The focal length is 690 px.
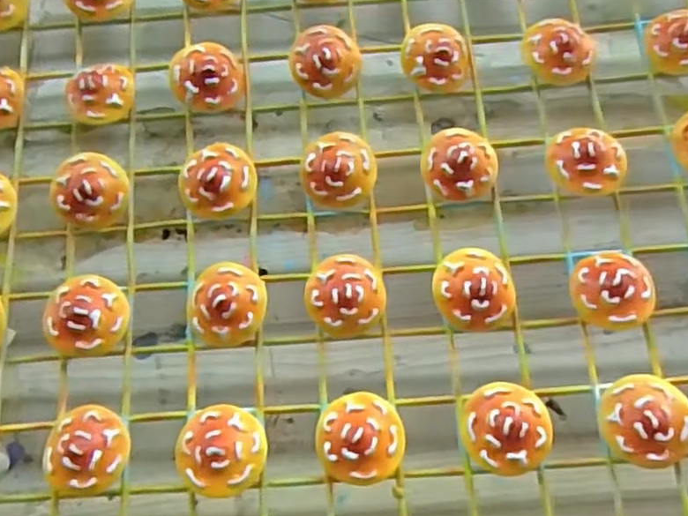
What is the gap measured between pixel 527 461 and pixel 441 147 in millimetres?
78

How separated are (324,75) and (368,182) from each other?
0.033 metres

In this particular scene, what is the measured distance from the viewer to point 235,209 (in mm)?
178

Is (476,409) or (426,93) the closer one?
(476,409)

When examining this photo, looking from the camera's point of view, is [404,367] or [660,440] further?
[404,367]

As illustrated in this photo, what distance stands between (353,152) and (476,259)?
1.64 inches

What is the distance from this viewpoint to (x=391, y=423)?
0.159 meters

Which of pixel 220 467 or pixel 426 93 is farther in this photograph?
pixel 426 93

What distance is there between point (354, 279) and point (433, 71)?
62 mm

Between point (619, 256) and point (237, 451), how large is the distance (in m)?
0.102

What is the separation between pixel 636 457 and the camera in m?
0.157

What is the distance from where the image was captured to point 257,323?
0.168 meters

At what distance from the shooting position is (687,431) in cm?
15.6

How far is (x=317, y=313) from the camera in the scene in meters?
0.169

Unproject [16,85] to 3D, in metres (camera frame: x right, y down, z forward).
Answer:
(-0.091, -0.048, 0.190)

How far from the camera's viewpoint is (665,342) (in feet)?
0.655

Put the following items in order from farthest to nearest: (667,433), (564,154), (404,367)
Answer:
(404,367) → (564,154) → (667,433)

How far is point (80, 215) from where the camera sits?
0.179 m

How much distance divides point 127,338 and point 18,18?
0.331 ft

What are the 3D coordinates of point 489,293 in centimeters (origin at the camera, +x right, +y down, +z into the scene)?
(3.5, 0.8, 16.6)

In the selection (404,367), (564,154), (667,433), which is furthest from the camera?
(404,367)

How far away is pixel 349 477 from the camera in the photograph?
0.157 m

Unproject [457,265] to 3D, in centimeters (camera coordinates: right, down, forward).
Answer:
(2.8, 0.2, 16.9)
